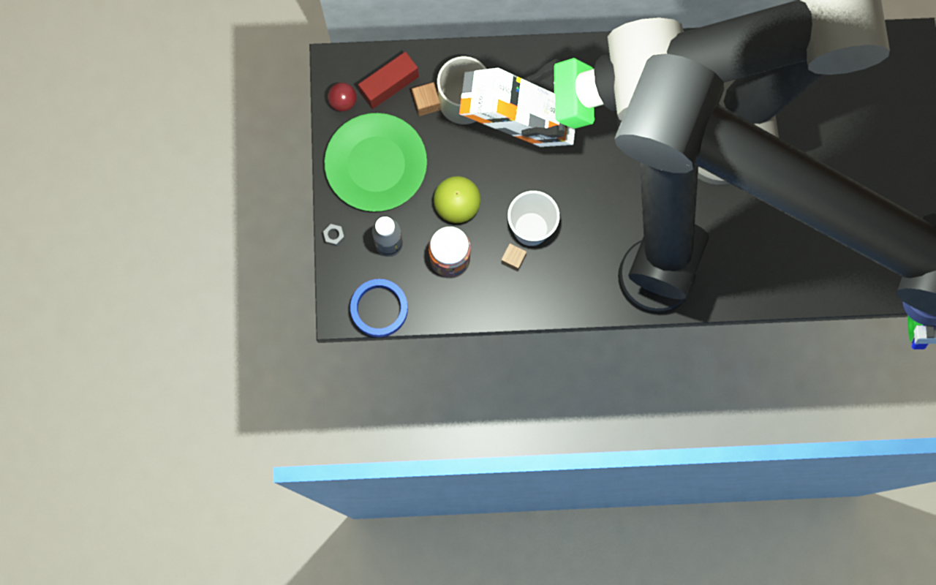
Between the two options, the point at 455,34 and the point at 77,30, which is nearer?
the point at 455,34

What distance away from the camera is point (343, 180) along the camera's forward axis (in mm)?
2432

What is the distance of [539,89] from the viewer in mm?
2131

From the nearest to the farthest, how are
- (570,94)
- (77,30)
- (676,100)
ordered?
(676,100)
(570,94)
(77,30)

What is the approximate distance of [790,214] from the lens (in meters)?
1.726

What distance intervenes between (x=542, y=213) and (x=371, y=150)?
12.71 inches

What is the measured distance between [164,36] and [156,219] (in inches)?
17.99

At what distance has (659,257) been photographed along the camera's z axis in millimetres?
2126

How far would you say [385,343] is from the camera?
3.221 m

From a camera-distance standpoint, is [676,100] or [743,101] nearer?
[676,100]

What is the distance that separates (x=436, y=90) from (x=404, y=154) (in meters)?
0.126

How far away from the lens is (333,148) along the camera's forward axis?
2.438m

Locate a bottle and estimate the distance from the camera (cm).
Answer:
[387,237], 231.2 cm

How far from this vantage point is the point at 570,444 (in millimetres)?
3175

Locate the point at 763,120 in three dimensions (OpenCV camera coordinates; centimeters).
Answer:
(46.5, -27.1, 218.8)

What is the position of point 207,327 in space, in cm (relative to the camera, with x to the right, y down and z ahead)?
(-60.6, 8.2, 322.8)

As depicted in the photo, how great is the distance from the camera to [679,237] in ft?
6.644

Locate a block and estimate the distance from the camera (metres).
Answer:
(513, 257), 2.382 metres

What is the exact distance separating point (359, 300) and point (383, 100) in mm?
363
